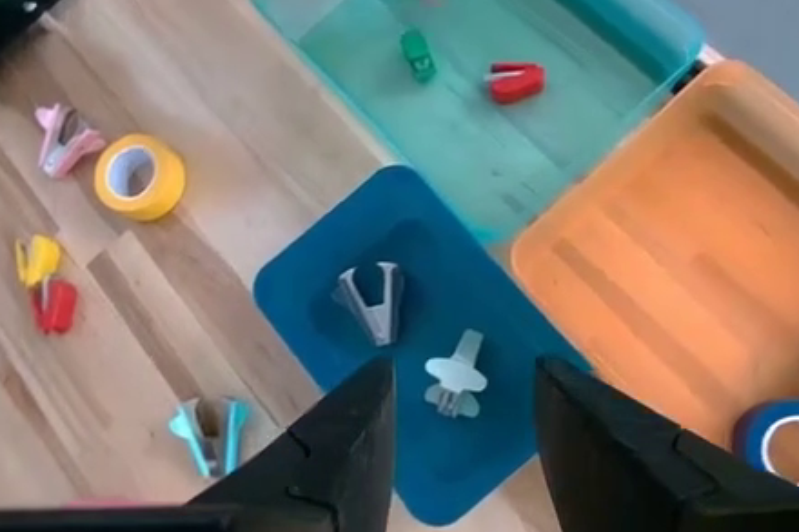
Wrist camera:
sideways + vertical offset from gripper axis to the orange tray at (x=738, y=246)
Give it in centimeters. Right: 20.1 centimetres, down: 6.1 centimetres
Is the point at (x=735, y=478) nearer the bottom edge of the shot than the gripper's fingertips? Yes
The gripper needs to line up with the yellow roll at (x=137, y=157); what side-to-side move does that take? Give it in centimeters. Left: 22.7 centimetres
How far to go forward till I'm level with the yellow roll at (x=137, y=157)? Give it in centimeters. 36.0 centimetres
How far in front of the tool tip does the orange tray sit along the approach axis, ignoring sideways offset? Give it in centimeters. 27.3 centimetres
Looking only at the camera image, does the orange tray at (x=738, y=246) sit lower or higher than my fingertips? Higher
